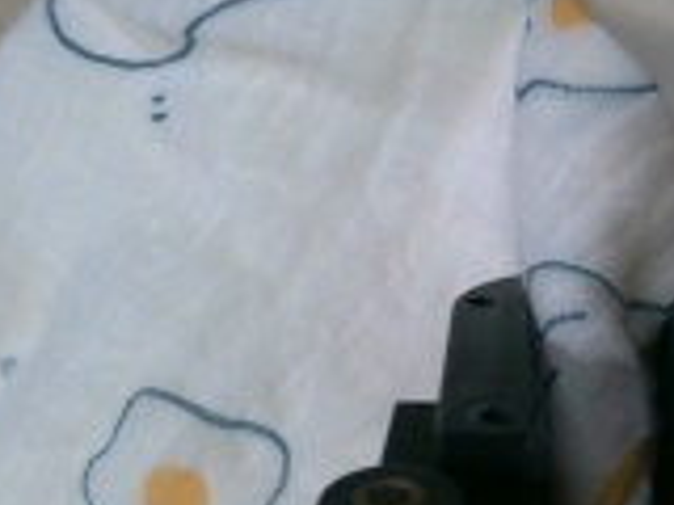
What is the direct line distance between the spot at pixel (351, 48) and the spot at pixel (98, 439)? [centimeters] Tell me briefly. About 5.8 centimetres, straight-line.
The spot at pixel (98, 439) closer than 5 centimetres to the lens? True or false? false
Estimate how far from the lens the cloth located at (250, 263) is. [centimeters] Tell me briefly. 11.4 centimetres, roughly.
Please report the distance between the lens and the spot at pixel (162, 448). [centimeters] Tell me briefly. Depth: 10.9 centimetres.
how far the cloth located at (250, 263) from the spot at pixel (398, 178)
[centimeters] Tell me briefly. Close to 2.1 centimetres.
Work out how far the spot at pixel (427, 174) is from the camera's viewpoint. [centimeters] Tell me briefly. Around 10.6 centimetres.
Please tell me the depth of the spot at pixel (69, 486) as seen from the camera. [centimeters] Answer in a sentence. That's 11.8 centimetres.
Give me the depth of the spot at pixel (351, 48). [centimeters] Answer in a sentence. Its depth is about 11.8 centimetres.
